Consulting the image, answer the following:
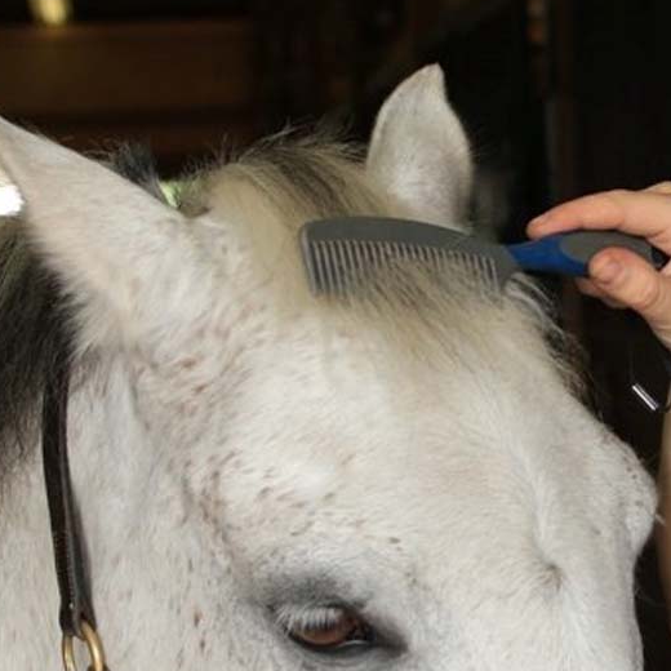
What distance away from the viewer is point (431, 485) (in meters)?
1.04

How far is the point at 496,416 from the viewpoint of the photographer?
1.08m

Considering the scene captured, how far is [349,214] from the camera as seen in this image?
118 cm

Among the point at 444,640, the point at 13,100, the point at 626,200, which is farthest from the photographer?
the point at 13,100

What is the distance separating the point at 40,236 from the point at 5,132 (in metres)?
0.08

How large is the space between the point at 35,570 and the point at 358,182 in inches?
14.6

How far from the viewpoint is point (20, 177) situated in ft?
3.54

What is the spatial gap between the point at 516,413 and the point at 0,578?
0.42 m

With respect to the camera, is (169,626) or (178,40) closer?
(169,626)

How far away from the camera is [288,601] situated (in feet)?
3.48

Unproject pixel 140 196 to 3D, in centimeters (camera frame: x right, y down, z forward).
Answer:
(-13, -9, 111)

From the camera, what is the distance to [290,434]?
3.51 feet

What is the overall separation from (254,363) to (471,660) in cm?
24

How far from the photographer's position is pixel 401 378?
108 cm

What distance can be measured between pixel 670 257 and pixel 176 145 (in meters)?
14.2

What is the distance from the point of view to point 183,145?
15223 mm

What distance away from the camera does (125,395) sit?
3.89 feet

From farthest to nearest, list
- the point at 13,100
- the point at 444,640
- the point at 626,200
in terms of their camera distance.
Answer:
the point at 13,100 → the point at 626,200 → the point at 444,640

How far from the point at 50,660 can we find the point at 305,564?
283 mm

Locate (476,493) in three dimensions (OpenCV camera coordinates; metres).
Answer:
(0.09, 0.10, 1.04)

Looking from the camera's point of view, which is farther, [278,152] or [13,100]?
[13,100]

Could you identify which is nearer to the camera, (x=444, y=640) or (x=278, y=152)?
(x=444, y=640)

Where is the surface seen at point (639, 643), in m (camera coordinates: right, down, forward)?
(0.20, 0.21, 1.12)
